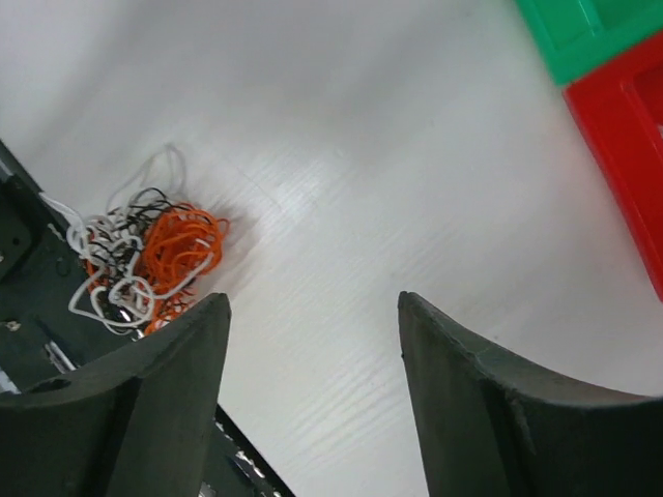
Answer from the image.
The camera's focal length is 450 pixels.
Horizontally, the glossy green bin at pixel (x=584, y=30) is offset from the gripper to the right.
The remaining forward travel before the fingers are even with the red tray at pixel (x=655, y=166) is 7cm.
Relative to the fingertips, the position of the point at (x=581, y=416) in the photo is lower.
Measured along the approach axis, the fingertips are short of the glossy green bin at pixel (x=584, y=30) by 12cm.
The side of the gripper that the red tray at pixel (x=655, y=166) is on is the right.
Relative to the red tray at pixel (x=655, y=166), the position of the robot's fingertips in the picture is lower.
